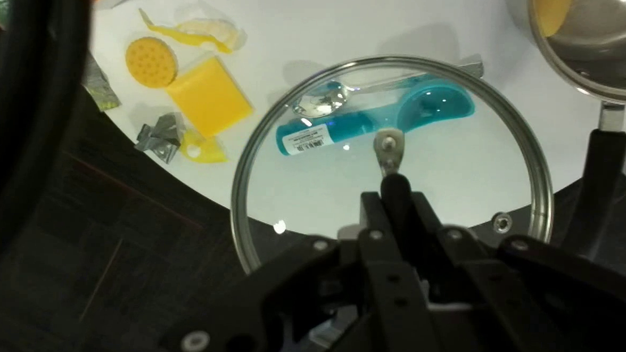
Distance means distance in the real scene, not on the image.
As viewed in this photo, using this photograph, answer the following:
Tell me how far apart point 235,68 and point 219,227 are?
1.121 meters

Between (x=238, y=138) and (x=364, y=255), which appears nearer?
(x=364, y=255)

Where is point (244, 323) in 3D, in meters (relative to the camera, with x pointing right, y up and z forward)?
(-0.015, -0.033, 0.088)

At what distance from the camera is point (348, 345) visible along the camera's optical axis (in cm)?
8.5

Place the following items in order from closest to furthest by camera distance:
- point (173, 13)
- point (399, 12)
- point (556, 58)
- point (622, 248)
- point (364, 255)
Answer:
point (364, 255) < point (556, 58) < point (399, 12) < point (173, 13) < point (622, 248)

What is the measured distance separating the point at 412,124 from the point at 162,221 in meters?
1.285

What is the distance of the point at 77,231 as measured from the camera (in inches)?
59.28

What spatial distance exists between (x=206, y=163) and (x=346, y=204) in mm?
160

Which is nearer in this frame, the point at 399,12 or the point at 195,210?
the point at 399,12

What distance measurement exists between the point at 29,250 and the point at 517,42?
184.9 cm

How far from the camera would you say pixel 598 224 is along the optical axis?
272mm

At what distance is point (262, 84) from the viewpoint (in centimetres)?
37.8

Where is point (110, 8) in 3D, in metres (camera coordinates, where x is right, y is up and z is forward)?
(-0.184, 0.153, 0.361)

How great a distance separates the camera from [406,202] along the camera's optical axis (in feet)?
0.499

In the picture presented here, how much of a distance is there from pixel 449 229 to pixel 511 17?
0.271m

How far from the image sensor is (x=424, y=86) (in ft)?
1.091

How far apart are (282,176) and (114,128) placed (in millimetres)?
1059

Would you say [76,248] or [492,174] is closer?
[492,174]

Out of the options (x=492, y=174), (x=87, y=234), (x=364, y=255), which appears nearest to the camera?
(x=364, y=255)

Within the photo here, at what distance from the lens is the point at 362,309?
4.47 inches

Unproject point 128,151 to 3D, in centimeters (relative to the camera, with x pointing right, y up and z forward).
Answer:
(-61.4, 8.2, 131.3)

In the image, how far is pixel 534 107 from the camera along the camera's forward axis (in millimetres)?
355

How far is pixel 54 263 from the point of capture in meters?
1.603
